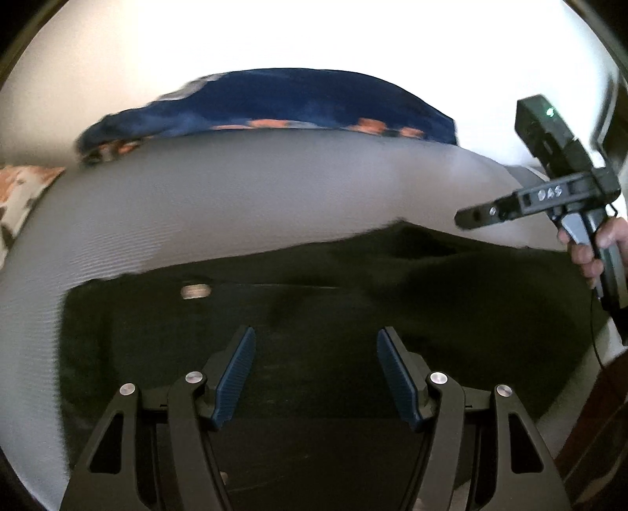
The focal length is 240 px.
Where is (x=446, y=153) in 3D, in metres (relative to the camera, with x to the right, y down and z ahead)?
(0.297, -0.250, 0.440)

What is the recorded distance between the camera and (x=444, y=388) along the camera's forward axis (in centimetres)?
6.6

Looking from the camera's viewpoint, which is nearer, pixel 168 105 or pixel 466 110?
pixel 168 105

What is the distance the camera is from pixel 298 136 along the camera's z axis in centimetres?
36.9

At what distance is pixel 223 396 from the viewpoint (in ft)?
0.230

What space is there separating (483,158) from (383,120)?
1.187 feet

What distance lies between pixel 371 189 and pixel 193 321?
0.260 metres

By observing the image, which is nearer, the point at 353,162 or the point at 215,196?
the point at 215,196

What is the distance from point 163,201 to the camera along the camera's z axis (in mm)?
248

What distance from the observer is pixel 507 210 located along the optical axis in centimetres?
15.9

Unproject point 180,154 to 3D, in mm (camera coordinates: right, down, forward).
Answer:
(-211, -176, 313)

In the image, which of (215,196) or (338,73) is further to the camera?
(338,73)

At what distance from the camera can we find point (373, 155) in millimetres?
362

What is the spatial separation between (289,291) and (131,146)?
42.9cm

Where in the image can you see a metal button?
(195, 291)

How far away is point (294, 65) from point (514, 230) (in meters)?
0.505

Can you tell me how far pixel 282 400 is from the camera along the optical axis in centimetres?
11.9

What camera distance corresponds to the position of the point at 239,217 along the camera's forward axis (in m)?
0.243

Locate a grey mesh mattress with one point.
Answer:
(255, 188)
